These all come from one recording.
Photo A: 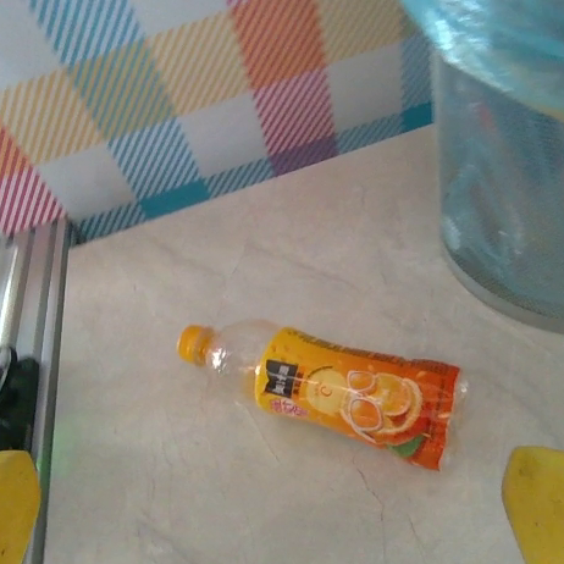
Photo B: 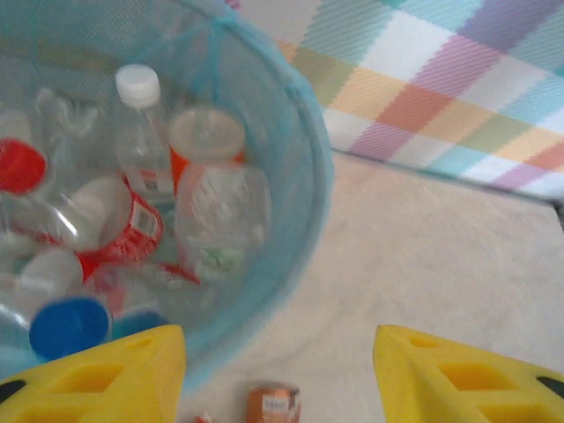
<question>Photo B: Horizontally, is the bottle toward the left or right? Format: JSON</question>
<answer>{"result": "left"}</answer>
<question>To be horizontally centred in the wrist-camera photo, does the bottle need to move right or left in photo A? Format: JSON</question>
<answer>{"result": "left"}</answer>
